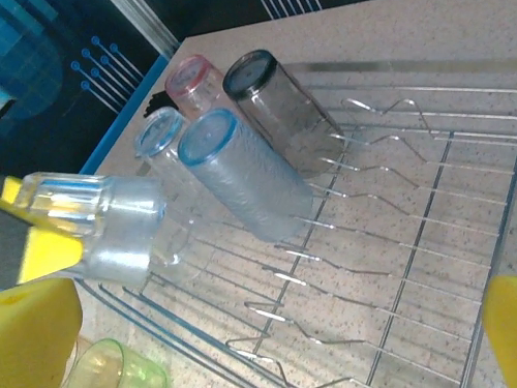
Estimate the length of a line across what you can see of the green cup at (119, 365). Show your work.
Real span ≈ 8.2 cm
Edge pixels: (74, 365), (158, 365)
Apparent span = 158 − 74 = 84 px
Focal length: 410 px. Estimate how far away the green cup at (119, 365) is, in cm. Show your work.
Depth = focal length × real span / apparent span = 410 × 8.2 / 84 = 40.0 cm
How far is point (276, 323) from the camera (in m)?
0.411
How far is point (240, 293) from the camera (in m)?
0.454
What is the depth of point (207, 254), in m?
0.514
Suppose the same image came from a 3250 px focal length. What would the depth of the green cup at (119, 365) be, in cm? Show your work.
Depth = focal length × real span / apparent span = 3250 × 8.2 / 84 = 317.3 cm
